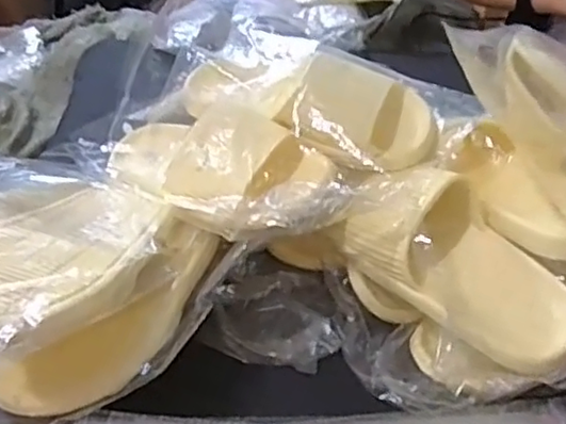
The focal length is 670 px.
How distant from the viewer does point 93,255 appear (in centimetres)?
48.0

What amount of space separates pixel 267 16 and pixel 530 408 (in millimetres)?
639

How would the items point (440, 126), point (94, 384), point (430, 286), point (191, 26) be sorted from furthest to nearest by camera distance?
point (191, 26) → point (440, 126) → point (430, 286) → point (94, 384)

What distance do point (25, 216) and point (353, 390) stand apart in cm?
28.7

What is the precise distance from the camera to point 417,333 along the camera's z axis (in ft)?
1.93

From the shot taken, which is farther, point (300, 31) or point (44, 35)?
point (44, 35)

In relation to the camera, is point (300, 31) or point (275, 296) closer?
point (275, 296)

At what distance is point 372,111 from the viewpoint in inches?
23.29

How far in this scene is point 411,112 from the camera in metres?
0.64

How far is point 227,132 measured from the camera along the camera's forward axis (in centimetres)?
57.6

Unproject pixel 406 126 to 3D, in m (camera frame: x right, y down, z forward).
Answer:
(0.115, -0.080, 0.622)

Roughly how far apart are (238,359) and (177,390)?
63 mm

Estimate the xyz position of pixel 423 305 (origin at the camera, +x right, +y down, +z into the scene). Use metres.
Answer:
(0.115, 0.076, 0.545)

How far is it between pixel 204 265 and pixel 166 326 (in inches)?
2.77

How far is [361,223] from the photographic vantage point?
569 mm

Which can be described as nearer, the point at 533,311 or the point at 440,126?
the point at 533,311

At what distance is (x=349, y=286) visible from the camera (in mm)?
590

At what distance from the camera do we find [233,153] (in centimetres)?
57.2

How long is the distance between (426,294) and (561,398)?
0.13m

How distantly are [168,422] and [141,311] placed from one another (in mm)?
101

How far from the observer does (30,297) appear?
39.7 centimetres

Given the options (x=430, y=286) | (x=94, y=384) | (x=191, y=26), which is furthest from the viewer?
(x=191, y=26)

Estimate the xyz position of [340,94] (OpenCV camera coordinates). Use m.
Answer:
(0.051, -0.103, 0.590)
